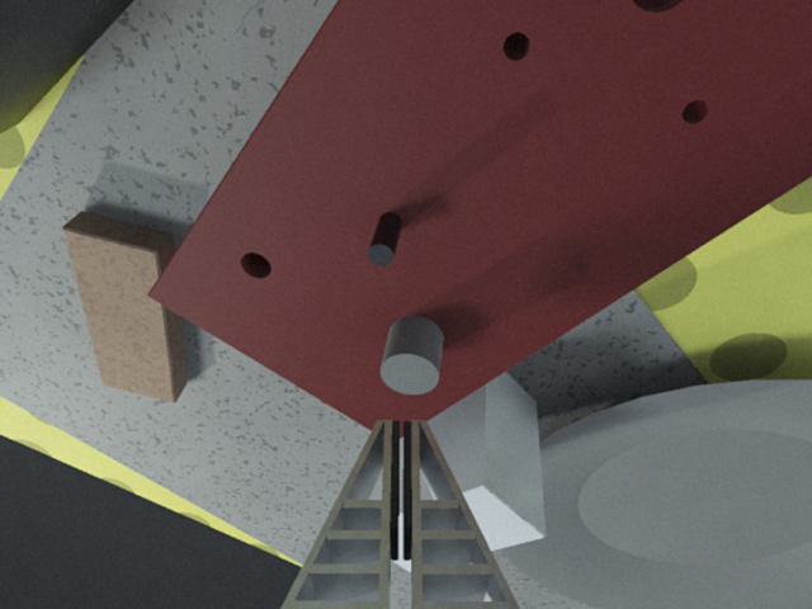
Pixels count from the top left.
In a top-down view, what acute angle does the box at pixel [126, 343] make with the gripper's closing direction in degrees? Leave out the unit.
78

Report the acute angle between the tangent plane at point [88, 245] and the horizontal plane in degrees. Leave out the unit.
0

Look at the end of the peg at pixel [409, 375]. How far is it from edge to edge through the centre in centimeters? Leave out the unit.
1.7

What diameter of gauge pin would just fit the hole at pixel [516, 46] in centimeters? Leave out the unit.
0.5

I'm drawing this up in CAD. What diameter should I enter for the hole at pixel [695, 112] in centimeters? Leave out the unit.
0.5

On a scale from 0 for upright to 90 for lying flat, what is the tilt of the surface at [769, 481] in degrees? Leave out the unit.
90

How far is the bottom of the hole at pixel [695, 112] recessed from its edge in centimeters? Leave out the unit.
0.4

